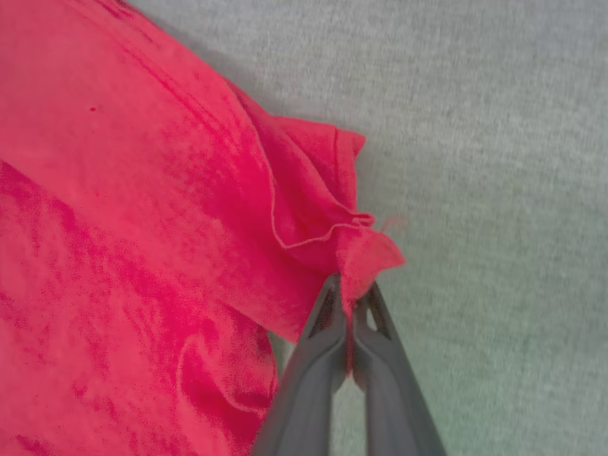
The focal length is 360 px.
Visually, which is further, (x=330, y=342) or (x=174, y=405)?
(x=174, y=405)

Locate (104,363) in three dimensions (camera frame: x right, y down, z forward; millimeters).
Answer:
(-74, 50, 143)

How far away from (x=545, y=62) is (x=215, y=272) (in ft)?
0.47

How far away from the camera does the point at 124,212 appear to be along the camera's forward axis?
139 millimetres

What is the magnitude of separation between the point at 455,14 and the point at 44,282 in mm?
190

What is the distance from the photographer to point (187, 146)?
0.453ft

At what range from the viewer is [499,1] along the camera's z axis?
127 millimetres

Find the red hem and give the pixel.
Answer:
[362, 250]

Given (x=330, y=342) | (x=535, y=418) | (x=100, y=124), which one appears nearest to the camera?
(x=330, y=342)

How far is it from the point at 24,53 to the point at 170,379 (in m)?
0.14

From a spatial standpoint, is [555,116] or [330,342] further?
[555,116]

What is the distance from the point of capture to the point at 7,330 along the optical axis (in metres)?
0.15

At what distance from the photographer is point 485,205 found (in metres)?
0.12

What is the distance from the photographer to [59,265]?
0.15m

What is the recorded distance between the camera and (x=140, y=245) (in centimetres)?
13.8

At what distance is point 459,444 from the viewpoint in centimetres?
12.3

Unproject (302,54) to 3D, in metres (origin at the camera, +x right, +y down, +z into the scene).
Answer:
(0.000, -0.067, 0.140)

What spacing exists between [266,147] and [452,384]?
0.348ft
